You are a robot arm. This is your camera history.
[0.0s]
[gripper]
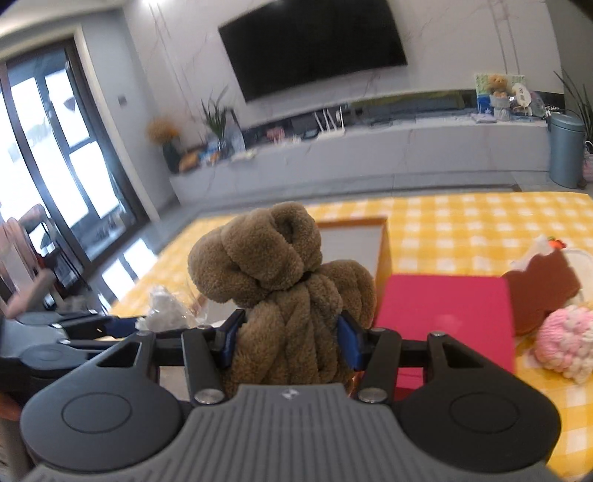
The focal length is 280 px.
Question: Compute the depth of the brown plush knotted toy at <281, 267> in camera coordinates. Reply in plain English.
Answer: The z-distance from the camera to the brown plush knotted toy at <281, 267> is 0.11 m.

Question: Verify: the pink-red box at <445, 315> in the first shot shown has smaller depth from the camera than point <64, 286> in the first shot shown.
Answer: yep

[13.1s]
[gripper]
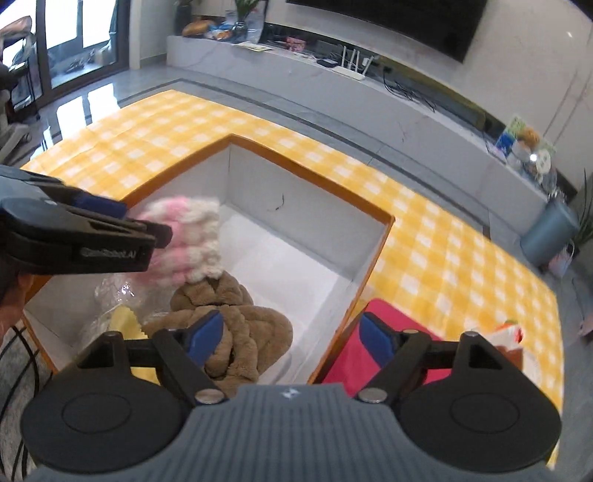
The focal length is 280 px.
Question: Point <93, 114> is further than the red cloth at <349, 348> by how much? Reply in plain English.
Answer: The distance from the camera to point <93, 114> exceeds that to the red cloth at <349, 348> by 1.10 m.

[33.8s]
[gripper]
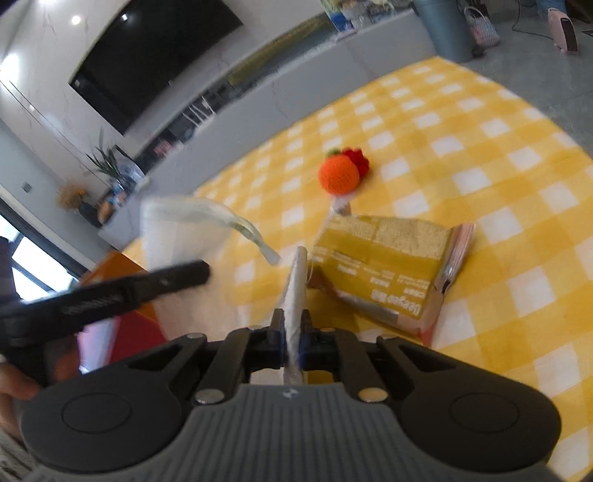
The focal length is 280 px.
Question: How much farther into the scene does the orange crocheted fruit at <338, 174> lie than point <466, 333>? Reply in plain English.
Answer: The camera's distance to the orange crocheted fruit at <338, 174> is greater than its distance to point <466, 333> by 0.12 m.

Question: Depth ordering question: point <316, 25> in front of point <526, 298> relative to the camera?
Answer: nope

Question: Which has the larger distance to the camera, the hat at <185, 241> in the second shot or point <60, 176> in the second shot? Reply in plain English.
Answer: Seen from the camera, of the hat at <185, 241> in the second shot and point <60, 176> in the second shot the further one is point <60, 176> in the second shot.

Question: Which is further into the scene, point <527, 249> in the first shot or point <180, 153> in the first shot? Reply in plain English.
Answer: Comparing how far point <527, 249> in the first shot and point <180, 153> in the first shot are from the camera, the farther is point <180, 153> in the first shot.

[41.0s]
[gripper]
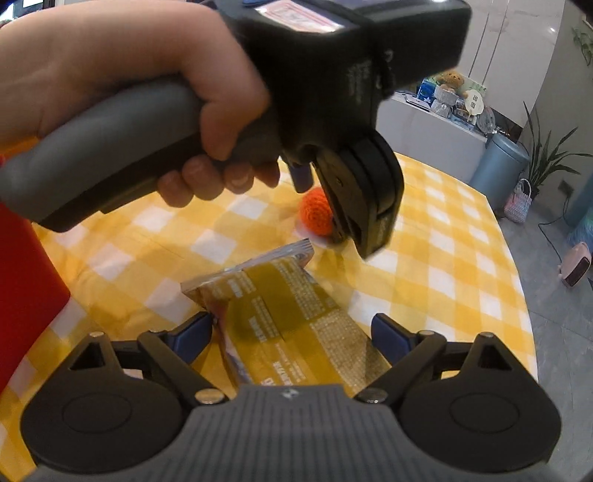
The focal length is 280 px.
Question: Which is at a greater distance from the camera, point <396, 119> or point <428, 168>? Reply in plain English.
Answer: When point <396, 119> and point <428, 168> are compared by camera distance, the farther is point <396, 119>.

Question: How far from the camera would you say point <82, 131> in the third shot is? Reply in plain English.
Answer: From the lens, point <82, 131> in the third shot is about 1.65 m away.

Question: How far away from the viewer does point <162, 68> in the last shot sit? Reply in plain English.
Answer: The camera sees point <162, 68> in the last shot at a depth of 0.06 m.

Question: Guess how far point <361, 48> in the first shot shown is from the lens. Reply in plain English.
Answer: The camera is separated from point <361, 48> in the first shot shown by 1.34 m.

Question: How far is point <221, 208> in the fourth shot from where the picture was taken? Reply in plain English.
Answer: The z-distance from the camera to point <221, 208> in the fourth shot is 0.23 m.

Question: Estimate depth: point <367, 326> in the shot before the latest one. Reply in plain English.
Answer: The z-distance from the camera to point <367, 326> in the shot before the latest one is 0.18 m.

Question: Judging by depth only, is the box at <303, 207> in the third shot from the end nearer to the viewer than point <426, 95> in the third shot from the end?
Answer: yep

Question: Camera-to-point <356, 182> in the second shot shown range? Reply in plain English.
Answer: The depth of point <356, 182> in the second shot shown is 0.49 m.

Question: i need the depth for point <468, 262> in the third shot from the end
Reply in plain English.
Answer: Point <468, 262> in the third shot from the end appears at a camera distance of 0.43 m.

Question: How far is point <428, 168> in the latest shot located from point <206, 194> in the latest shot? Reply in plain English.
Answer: The segment joining point <428, 168> in the latest shot and point <206, 194> in the latest shot has a length of 0.37 m.

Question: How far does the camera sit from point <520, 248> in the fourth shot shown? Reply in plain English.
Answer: Looking through the camera, point <520, 248> in the fourth shot shown is about 1.05 m away.

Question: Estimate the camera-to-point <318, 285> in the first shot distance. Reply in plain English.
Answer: The depth of point <318, 285> in the first shot is 0.12 m.

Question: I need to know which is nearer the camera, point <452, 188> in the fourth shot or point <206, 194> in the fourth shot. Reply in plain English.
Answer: Checking point <452, 188> in the fourth shot against point <206, 194> in the fourth shot, the one with less depth is point <206, 194> in the fourth shot.

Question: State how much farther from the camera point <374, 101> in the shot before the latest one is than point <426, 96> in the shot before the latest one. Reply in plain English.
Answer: The range offset of point <374, 101> in the shot before the latest one beyond point <426, 96> in the shot before the latest one is 0.06 m.

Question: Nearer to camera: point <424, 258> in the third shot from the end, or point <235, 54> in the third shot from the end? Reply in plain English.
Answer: Of point <424, 258> in the third shot from the end and point <235, 54> in the third shot from the end, the camera is closer to point <424, 258> in the third shot from the end.

